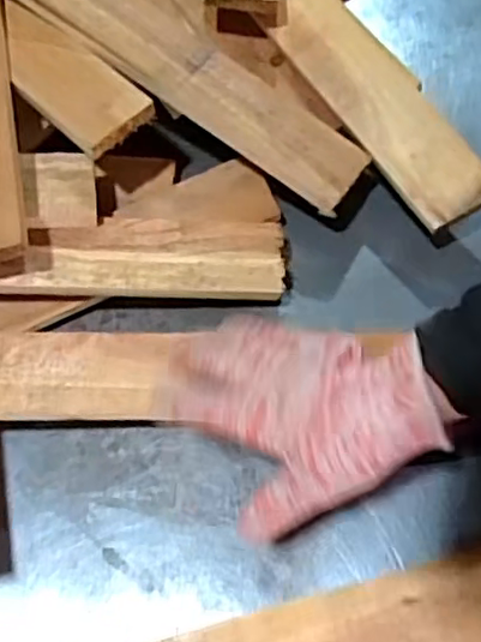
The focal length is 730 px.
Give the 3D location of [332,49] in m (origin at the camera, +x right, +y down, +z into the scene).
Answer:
(0.076, -0.222, 0.595)

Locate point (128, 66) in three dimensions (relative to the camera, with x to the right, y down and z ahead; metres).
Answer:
(-0.085, -0.194, 0.556)

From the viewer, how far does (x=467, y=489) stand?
51.2 centimetres

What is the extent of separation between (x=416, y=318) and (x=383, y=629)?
24.7 cm

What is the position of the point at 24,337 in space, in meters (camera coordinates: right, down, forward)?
(-0.150, 0.011, 0.507)

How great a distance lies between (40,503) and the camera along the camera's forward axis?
20.83 inches

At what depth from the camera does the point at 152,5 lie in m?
0.585

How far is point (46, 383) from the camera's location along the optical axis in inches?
19.68

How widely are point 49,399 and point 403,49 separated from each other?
452 mm

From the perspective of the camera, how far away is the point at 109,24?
22.12 inches

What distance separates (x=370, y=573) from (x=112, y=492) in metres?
0.189

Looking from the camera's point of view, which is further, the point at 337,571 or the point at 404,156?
the point at 404,156

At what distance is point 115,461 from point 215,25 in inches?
14.49

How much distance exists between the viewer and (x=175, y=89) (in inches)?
21.94

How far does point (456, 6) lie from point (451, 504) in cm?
47.2

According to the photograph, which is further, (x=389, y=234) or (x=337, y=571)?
(x=389, y=234)

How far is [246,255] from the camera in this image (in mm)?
559

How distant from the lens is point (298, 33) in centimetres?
60.2

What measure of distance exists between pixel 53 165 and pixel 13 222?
3.27 inches

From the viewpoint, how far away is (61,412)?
49.7cm

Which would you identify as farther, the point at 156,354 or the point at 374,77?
the point at 374,77
